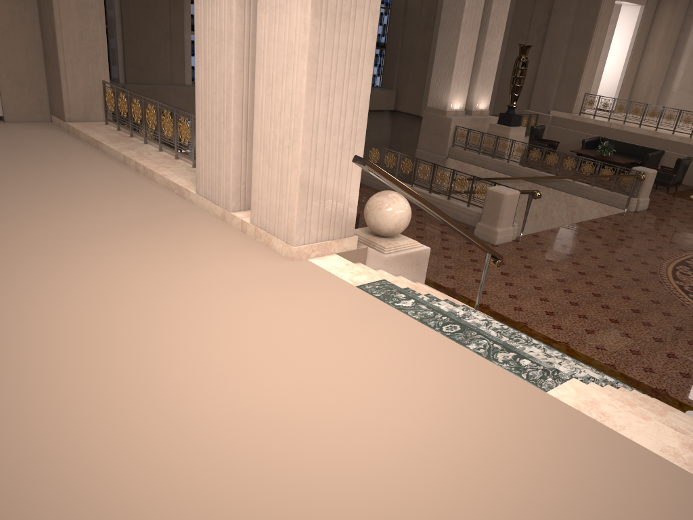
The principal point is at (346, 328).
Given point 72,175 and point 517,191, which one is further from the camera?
point 517,191

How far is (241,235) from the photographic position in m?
5.63

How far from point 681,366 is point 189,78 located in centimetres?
1573

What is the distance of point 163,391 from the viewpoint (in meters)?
3.28

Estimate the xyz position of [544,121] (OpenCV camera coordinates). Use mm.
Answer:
(5972, -6240, 17987)

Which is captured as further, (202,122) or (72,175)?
(72,175)

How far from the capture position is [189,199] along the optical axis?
639cm

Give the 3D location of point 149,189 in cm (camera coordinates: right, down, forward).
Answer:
(-221, -156, 667)

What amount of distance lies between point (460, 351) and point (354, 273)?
1393 millimetres

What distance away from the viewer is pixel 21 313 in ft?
12.7

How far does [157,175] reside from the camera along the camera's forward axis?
686cm

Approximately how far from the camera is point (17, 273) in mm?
4407

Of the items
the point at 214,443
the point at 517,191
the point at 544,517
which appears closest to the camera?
the point at 544,517

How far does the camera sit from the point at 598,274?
28.3ft

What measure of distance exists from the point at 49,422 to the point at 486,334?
287cm

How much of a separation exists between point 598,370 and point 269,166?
363 cm

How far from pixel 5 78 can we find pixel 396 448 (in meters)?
8.84

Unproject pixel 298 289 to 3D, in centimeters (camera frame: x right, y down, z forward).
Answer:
(-38, -31, 468)

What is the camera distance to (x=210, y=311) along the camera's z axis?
4184 mm

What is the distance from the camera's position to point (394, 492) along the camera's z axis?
9.06 ft

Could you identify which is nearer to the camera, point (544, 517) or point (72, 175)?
point (544, 517)

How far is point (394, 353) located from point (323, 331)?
522 mm

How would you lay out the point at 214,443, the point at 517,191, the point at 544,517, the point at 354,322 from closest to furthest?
the point at 544,517 → the point at 214,443 → the point at 354,322 → the point at 517,191
